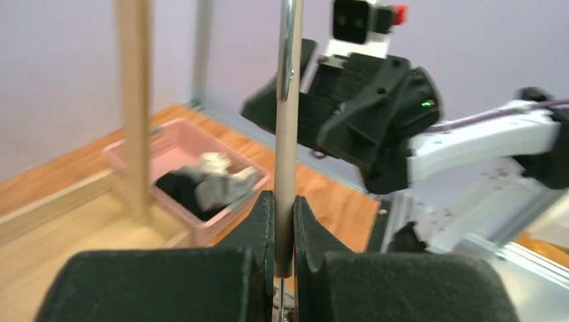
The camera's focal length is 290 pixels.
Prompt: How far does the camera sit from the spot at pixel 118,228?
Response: Approximately 54.8 cm

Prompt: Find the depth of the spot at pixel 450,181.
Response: Approximately 77.6 cm

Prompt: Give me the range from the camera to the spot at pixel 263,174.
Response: Approximately 66.0 cm

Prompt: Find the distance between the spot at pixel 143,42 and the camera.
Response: Approximately 35.0 cm

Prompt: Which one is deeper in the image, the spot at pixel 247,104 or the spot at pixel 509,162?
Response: The spot at pixel 509,162

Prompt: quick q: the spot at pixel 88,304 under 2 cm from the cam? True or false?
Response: False

